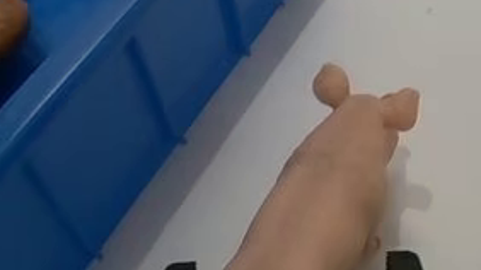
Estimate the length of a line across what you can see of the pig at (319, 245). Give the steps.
Real size ≈ 2.9 cm
Opposite edges: (254, 221), (362, 262)
Size in pixels = √((362 − 254)² + (262 − 221)²) = 116 px
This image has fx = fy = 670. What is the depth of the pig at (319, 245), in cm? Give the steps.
Depth = focal length × real size / size in pixels = 670 × 2.9 / 116 = 16.8 cm
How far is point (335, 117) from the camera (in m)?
0.185
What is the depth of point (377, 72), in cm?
24.8
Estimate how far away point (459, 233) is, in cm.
20.3
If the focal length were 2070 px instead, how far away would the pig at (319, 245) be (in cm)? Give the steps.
Depth = focal length × real size / size in pixels = 2070 × 2.9 / 116 = 51.8 cm
